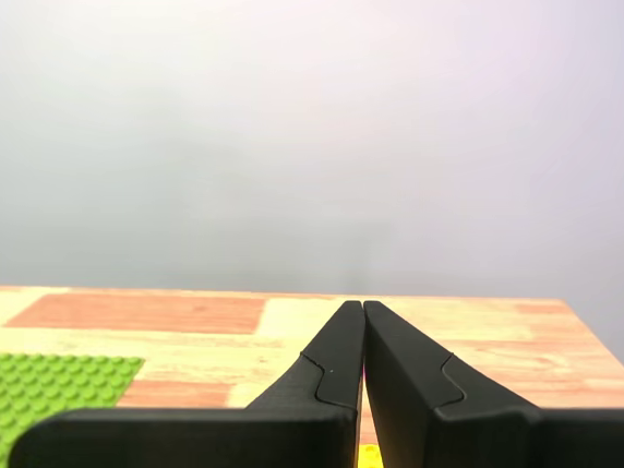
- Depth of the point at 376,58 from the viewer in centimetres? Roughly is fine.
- It's about 91 cm away.
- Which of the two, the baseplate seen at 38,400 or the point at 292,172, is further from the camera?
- The point at 292,172 lies farther out.
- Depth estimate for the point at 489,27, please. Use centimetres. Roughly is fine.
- It's roughly 87 cm from the lens.
